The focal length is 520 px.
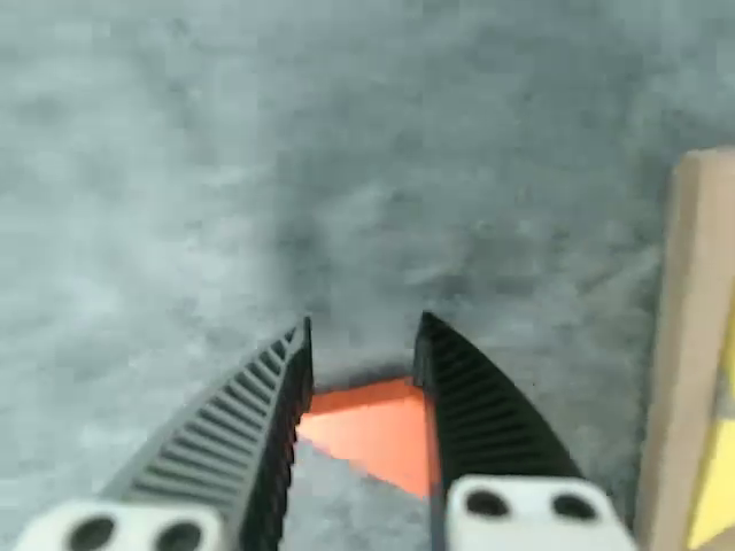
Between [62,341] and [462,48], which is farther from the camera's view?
[62,341]

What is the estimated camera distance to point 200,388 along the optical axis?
0.427 ft

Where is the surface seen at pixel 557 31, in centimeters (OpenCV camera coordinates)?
(3.7, -4.7, 10.0)

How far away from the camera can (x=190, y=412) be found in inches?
3.73

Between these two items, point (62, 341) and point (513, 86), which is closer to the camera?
point (513, 86)

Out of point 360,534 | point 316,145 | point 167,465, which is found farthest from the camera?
point 360,534

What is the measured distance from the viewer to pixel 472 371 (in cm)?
10.8

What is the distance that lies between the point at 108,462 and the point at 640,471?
144 mm

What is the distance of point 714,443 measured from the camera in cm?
12.9

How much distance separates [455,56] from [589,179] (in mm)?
39

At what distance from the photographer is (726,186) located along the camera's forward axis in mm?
104

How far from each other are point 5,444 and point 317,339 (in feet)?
0.29

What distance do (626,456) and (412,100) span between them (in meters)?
0.11

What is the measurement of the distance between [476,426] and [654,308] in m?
0.06

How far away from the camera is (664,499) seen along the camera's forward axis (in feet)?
0.45

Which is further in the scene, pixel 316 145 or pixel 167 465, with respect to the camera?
pixel 316 145

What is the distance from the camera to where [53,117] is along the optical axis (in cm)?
10.3

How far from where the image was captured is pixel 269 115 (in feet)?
0.34

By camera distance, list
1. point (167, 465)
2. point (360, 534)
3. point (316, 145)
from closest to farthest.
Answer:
point (167, 465), point (316, 145), point (360, 534)

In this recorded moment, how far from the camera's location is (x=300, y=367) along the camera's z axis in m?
0.11

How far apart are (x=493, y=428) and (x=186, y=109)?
0.276 feet

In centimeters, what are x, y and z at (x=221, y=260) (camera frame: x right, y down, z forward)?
(-3.3, -0.4, 11.6)

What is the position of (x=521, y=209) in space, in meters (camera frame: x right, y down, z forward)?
(0.034, -0.015, 0.113)
